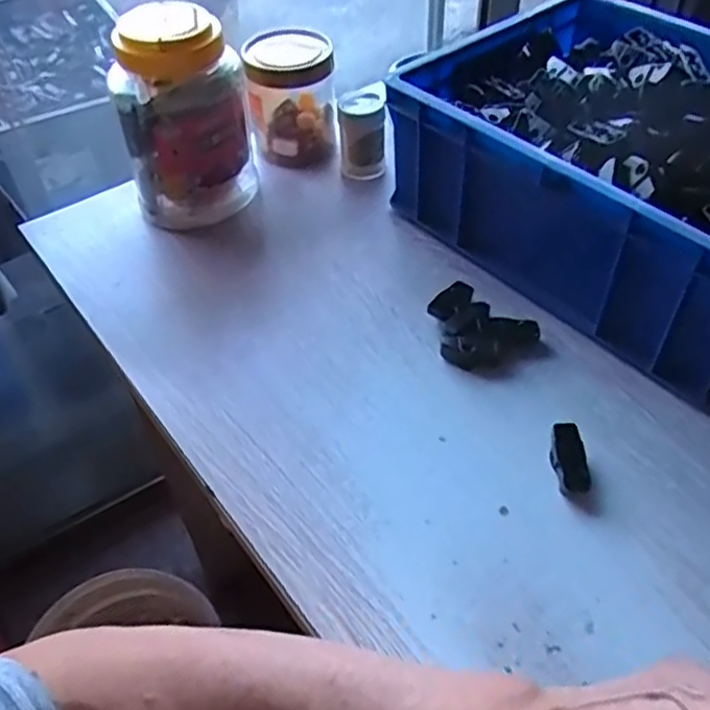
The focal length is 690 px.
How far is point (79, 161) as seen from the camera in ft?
3.78

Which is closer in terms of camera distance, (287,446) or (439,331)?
(287,446)

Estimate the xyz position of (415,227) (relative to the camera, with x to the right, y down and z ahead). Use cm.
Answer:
(5.5, -11.6, 62.6)

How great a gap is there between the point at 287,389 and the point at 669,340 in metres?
0.27

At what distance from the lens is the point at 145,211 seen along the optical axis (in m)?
0.65

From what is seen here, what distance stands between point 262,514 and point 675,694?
0.25 meters

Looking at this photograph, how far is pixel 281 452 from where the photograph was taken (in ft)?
1.55

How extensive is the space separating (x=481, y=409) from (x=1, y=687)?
33.3 cm

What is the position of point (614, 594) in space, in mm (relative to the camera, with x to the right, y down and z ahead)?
(151, 140, 402)

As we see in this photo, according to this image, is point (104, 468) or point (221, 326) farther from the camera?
point (104, 468)

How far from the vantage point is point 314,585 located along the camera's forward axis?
41.2cm

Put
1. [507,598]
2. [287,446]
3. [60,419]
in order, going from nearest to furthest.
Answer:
[507,598], [287,446], [60,419]

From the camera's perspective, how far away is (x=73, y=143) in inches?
44.15

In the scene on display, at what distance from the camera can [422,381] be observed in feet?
1.70

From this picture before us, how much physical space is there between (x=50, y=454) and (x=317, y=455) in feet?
3.55

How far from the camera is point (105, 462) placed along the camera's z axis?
1423 millimetres

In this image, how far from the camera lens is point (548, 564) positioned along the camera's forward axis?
16.45 inches

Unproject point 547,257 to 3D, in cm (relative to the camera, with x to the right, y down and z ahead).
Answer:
(14.8, -7.5, 53.0)

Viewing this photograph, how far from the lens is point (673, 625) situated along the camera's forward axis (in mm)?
387

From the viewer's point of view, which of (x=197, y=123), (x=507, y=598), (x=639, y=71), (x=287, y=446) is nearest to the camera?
(x=507, y=598)

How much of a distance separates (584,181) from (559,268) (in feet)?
0.26

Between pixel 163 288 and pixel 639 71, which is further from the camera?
pixel 163 288

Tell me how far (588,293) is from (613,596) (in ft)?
0.71
